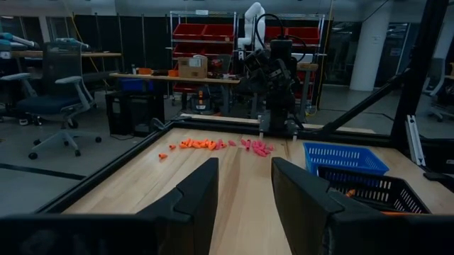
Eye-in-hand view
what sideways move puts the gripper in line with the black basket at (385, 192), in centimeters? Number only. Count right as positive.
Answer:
+28.6
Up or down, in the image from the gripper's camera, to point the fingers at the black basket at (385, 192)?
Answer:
down
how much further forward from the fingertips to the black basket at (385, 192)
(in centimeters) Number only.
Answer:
26.9
